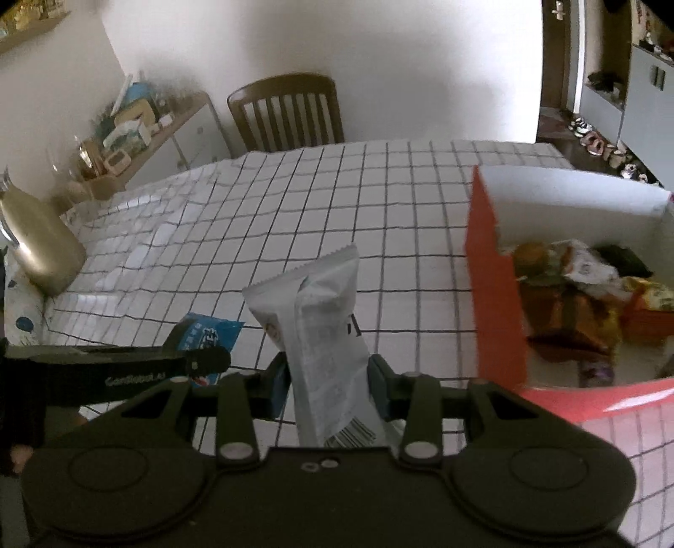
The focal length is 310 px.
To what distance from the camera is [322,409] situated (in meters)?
0.120

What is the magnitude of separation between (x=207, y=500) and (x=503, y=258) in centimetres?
21.4

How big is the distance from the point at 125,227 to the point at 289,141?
2.655 feet

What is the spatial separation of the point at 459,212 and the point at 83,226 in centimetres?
84.7

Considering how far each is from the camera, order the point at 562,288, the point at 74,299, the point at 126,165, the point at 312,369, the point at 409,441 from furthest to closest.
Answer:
the point at 126,165 → the point at 74,299 → the point at 562,288 → the point at 312,369 → the point at 409,441

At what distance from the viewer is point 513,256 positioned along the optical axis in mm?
293

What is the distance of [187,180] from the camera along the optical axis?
60.2 centimetres

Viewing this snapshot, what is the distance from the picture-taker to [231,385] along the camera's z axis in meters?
0.087

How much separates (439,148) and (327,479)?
21.50 inches

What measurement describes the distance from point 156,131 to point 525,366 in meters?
1.212

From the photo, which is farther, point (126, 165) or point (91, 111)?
point (91, 111)

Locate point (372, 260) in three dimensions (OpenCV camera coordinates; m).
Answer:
(0.048, -0.032, 0.358)

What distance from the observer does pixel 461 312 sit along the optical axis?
0.963 ft

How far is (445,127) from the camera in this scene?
105.6 cm

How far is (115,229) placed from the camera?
1.866 feet

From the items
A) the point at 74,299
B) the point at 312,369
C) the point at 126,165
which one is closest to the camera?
the point at 312,369

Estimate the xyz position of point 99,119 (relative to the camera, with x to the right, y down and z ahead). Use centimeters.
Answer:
(-89.2, -64.9, 83.2)

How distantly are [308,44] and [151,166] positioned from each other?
2.247ft

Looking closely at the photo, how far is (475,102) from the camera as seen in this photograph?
0.946 meters

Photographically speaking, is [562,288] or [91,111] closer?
[562,288]

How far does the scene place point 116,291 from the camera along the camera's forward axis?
0.431 m

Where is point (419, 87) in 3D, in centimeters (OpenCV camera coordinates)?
(32.7, -73.5, 94.7)

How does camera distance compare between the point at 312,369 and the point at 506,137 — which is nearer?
the point at 312,369
